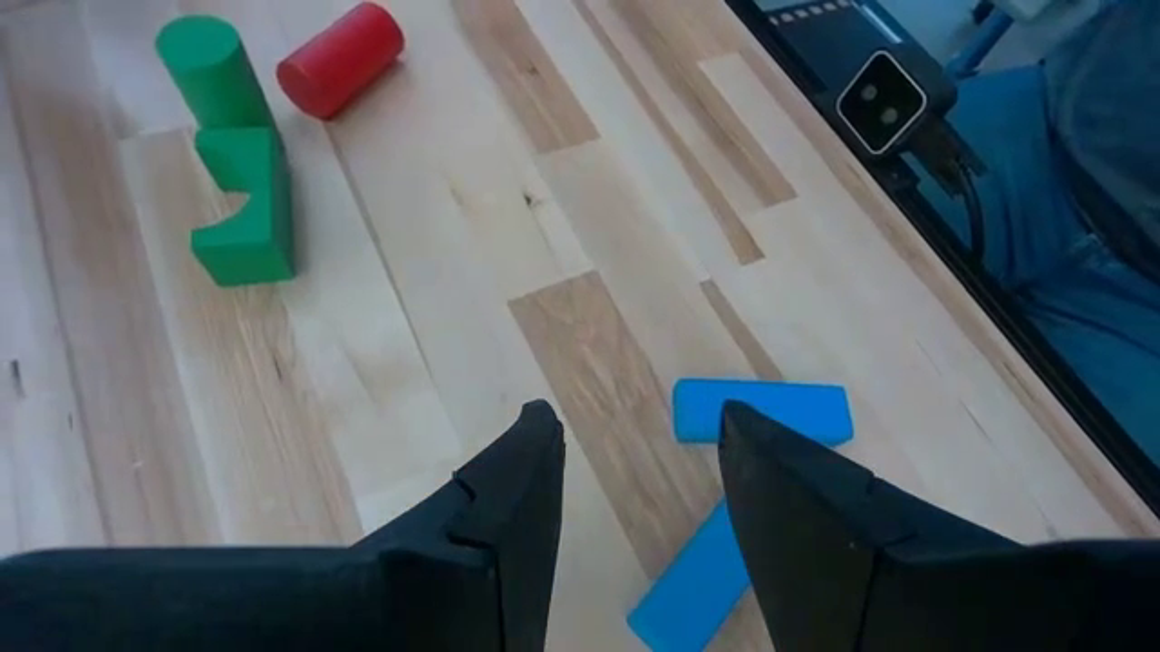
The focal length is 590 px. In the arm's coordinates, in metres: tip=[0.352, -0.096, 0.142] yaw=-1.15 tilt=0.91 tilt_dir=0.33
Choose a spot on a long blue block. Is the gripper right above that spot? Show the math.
Long blue block: pixel (678, 616)
Going straight down, the gripper lands at: (576, 566)
Error right in the picture ≈ 0.035 m
Error up in the picture ≈ -0.018 m
Picture right, in the arm's axes = (cos(yaw), sin(yaw)) = (cos(-1.15), sin(-1.15)) = (0.408, -0.913)
Picture up, in the arm's axes = (-sin(yaw), cos(yaw)) = (0.913, 0.408)
Move = error right × picture right + error up × picture up = 0.035 × (0.408, -0.913) + (-0.018) × (0.913, 0.408) = (-0.002, -0.039) m
New position = tip + move = (0.352, -0.096) + (-0.002, -0.039) = (0.350, -0.135) m
Length of the move = √((-0.002)² + (-0.039)²) = 0.039 m
Lined up (within 0.02 m)? 0.039 ≥ 0.02, so no
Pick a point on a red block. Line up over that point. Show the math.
Red block: pixel (336, 64)
Going straight down, the gripper lands at: (576, 566)
Error right in the picture ≈ -0.123 m
Error up in the picture ≈ 0.216 m
Picture right, in the arm's axes = (cos(yaw), sin(yaw)) = (cos(-1.15), sin(-1.15)) = (0.408, -0.913)
Picture up, in the arm's axes = (-sin(yaw), cos(yaw)) = (0.913, 0.408)
Move = error right × picture right + error up × picture up = -0.123 × (0.408, -0.913) + 0.216 × (0.913, 0.408) = (0.147, 0.200) m
New position = tip + move = (0.352, -0.096) + (0.147, 0.200) = (0.499, 0.104) m
Length of the move = √(0.147² + 0.200²) = 0.248 m
Lined up already (within 0.02 m)? 0.248 ≥ 0.02, so no
